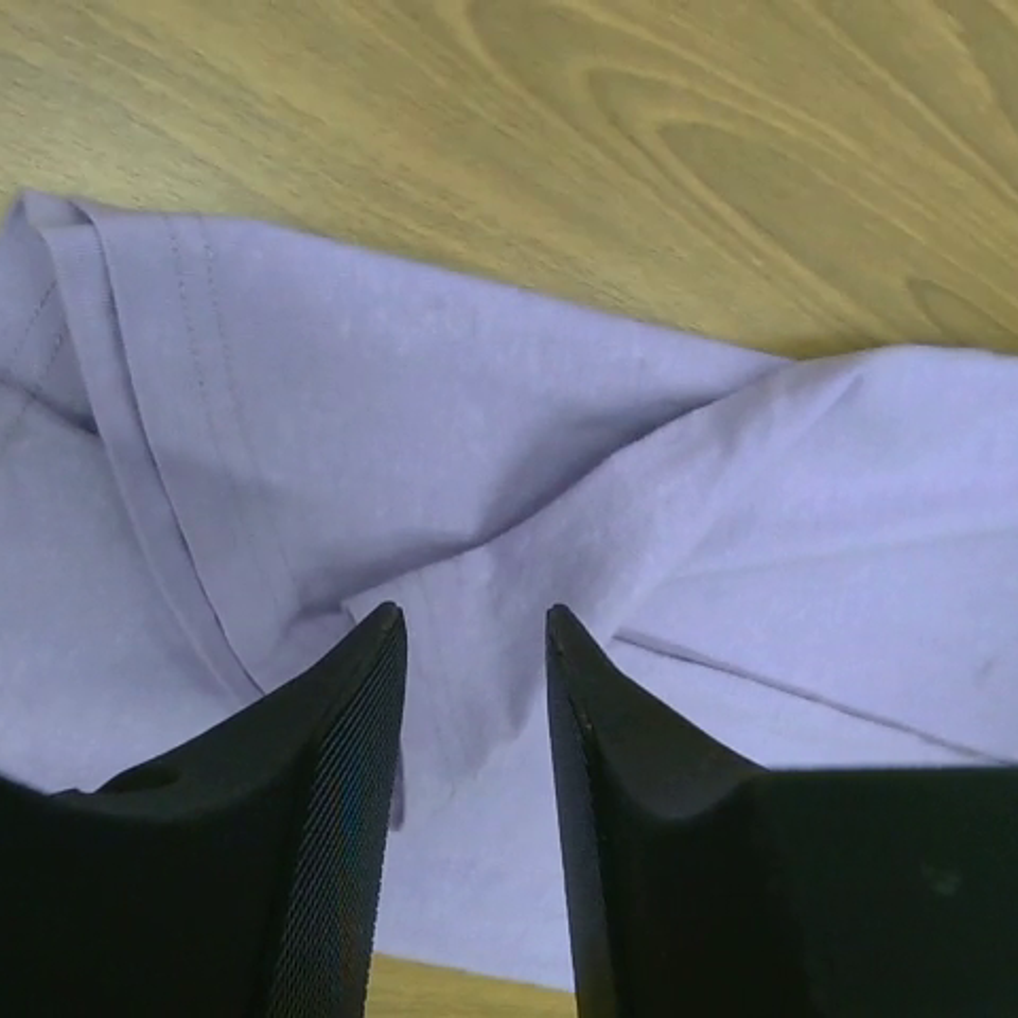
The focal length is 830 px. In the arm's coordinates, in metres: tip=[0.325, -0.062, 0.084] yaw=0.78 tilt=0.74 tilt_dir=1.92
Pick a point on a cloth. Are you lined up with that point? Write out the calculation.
Cloth: pixel (187, 440)
Spot straight below the gripper: (383, 539)
Gap right in the image ≈ -0.045 m
Gap up in the image ≈ 0.027 m
Image right, in the arm's axes = (cos(yaw), sin(yaw)) = (cos(0.78), sin(0.78)) = (0.711, 0.703)
Image up, in the arm's axes = (-sin(yaw), cos(yaw)) = (-0.703, 0.711)
Move = gap right · image right + gap up · image up = -0.045 · (0.711, 0.703) + 0.027 · (-0.703, 0.711) = (-0.051, -0.012) m
Goal = tip + move = (0.325, -0.062) + (-0.051, -0.012) = (0.274, -0.074) m
Length of the move = √((-0.051)² + (-0.012)²) = 0.052 m
Lined up (within 0.02 m)? 0.052 ≥ 0.02, so no
